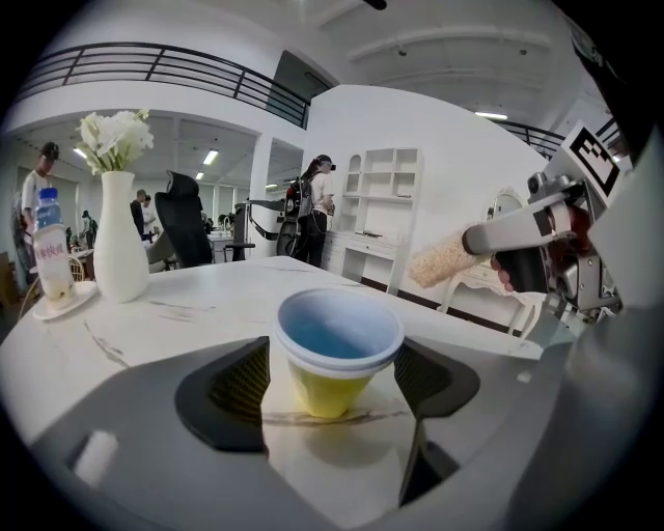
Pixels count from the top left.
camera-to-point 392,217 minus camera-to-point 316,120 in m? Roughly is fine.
approx. -0.5 m
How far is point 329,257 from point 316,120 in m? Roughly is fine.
approx. 2.9 m
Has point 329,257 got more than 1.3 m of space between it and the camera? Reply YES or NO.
YES
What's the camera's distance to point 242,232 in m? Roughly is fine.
approx. 1.9 m
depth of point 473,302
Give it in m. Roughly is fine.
approx. 1.5 m
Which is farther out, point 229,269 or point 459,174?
point 459,174
